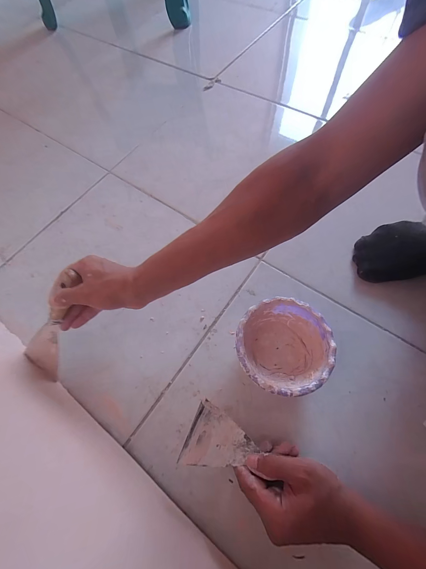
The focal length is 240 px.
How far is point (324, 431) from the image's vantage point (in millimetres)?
323

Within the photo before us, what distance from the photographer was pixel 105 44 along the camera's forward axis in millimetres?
773

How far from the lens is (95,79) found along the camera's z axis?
2.387ft

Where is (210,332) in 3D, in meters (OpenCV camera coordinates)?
(-0.004, 0.078, 0.390)

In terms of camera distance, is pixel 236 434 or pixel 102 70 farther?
pixel 102 70

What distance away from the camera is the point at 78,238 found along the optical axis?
0.474m

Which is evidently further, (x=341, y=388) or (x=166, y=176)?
(x=166, y=176)

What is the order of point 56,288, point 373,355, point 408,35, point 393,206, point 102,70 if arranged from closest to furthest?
point 408,35 → point 56,288 → point 373,355 → point 393,206 → point 102,70

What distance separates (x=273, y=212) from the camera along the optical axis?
264mm

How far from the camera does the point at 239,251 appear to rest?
0.941ft

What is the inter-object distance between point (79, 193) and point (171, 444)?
52.2cm

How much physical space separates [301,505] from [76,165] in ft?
2.370

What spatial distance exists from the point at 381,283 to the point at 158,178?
0.479m

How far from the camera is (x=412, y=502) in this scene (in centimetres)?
28.5

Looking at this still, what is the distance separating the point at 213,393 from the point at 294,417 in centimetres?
11.8

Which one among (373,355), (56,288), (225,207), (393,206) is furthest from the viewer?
(393,206)

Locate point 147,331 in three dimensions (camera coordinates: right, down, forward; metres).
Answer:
(-0.108, 0.078, 0.396)

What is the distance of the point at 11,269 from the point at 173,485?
464 mm

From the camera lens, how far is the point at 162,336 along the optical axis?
391mm

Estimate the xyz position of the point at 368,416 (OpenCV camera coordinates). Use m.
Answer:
(0.214, 0.181, 0.328)

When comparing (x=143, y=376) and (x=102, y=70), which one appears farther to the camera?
(x=102, y=70)

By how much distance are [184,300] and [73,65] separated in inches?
35.34

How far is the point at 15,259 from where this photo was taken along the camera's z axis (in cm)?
46.6
